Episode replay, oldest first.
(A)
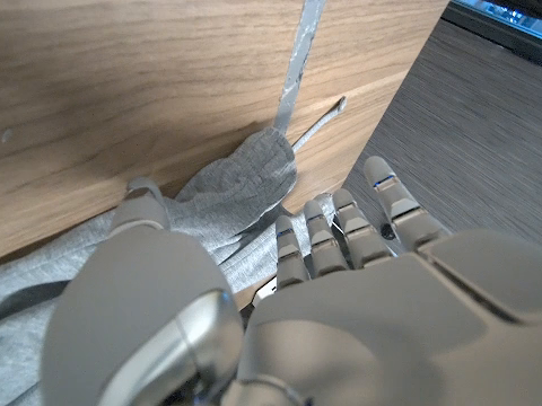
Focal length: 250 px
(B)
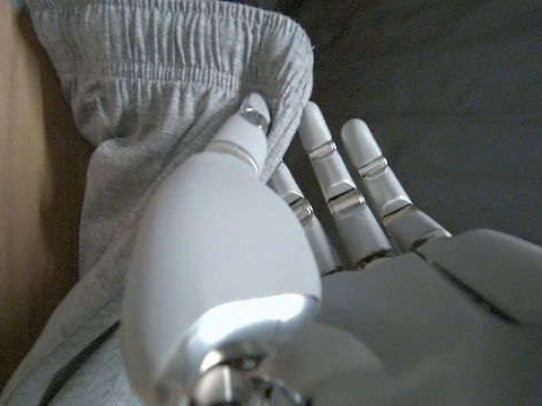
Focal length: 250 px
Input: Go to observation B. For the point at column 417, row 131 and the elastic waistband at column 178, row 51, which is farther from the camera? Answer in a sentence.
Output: The farther one is the point at column 417, row 131.
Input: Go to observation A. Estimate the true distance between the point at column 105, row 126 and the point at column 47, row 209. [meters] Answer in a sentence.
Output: They're about 0.052 m apart.
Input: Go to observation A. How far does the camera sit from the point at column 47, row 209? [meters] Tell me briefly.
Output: Maybe 0.126 m.
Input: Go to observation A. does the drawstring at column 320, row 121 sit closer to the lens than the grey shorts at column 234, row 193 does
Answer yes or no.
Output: No.
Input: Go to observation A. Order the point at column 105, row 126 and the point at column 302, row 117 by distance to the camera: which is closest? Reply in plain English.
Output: The point at column 105, row 126, by the look of it.
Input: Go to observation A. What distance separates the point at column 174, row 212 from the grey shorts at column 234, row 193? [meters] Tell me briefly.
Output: Best guess: 0.042 m.
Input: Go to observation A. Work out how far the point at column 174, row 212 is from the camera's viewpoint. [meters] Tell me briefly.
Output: Looks like 0.157 m.
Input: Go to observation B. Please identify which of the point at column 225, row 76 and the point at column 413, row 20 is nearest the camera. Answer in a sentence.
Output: The nearer one is the point at column 225, row 76.
